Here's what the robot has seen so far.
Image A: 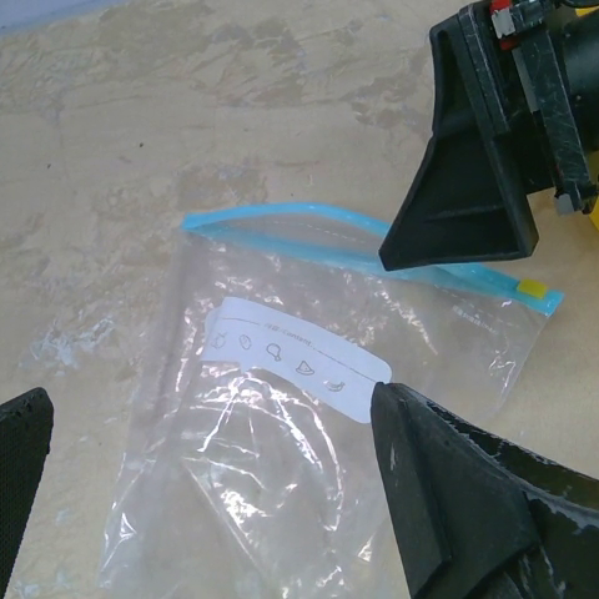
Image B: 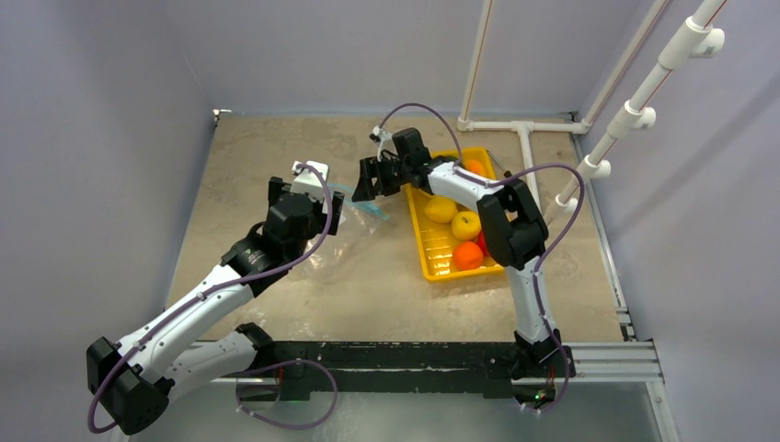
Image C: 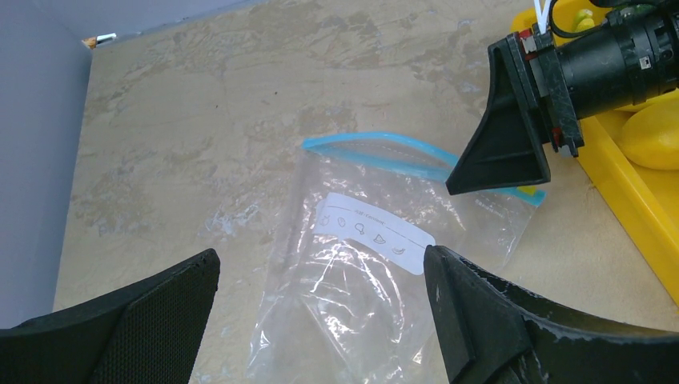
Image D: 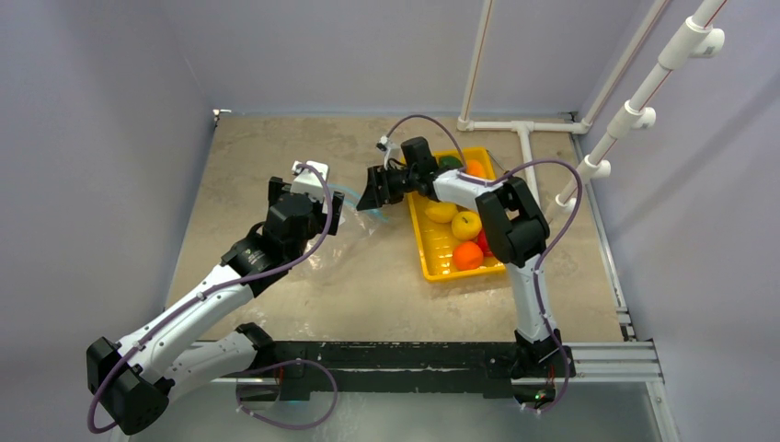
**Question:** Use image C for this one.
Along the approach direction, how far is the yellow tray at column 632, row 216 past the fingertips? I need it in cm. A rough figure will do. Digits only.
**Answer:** 10

